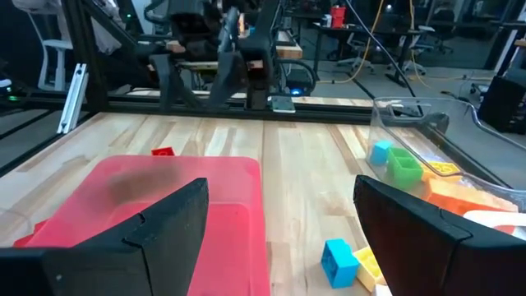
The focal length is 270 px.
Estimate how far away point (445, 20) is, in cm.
410.7
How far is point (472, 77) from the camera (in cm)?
398.7
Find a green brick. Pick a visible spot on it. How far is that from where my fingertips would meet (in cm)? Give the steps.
Where the fingertips would meet: pixel (287, 191), depth ≈ 10.9 cm
Green brick: pixel (404, 168), depth ≈ 36.4 cm
Forward = object depth - fingertip depth = 36.4 - 10.9 = 25.5 cm
Right of the fingertips ≈ 18.5 cm
Down from the fingertips ≈ 1.3 cm
Straight-line distance = √(forward² + right² + down²) = √(25.5² + 18.5² + 1.3²) = 31.5 cm
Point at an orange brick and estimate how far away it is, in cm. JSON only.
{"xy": [459, 198], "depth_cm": 30.8}
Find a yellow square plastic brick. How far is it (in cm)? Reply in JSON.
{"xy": [370, 275], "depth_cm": 24.7}
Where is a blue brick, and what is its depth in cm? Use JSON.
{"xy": [340, 264], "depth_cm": 24.5}
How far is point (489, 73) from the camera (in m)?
4.113
